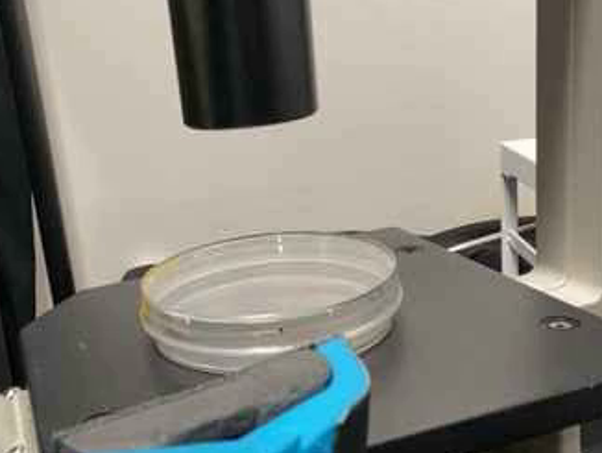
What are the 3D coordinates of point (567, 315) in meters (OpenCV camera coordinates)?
(0.089, 0.030, 0.288)

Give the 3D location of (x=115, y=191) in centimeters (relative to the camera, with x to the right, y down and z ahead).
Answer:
(-22.3, -4.2, 98.6)

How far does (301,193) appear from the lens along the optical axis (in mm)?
1020

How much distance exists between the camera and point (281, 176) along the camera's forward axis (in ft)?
3.32

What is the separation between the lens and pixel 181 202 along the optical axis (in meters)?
1.00

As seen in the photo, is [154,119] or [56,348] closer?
[56,348]

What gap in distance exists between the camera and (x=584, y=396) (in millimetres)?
238

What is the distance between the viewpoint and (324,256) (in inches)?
11.87

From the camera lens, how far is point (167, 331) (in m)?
0.26

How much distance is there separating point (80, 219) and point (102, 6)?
24.9 cm

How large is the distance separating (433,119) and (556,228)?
691mm

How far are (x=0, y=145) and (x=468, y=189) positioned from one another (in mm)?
558

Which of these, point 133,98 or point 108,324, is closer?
point 108,324

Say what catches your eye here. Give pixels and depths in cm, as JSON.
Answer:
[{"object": "petri dish", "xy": [274, 302], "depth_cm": 26.8}, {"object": "microscope", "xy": [599, 56], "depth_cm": 30.1}]

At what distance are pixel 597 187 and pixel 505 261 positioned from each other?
1.706 ft

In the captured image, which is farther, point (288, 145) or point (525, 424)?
point (288, 145)

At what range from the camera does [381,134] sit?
101.5 centimetres

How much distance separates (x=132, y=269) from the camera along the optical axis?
1.01 metres
